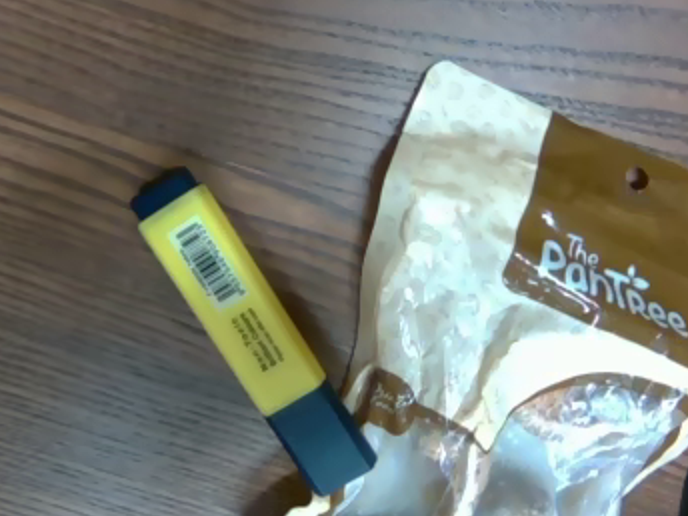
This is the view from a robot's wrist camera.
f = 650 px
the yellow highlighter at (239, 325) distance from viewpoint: 20 centimeters
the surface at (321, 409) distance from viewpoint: 21 centimeters
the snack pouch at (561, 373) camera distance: 21 centimeters
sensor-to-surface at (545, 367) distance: 20 centimeters
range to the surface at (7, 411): 22 centimeters
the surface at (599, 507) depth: 22 centimeters
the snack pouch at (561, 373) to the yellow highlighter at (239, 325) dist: 10 centimeters
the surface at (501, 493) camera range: 21 centimeters
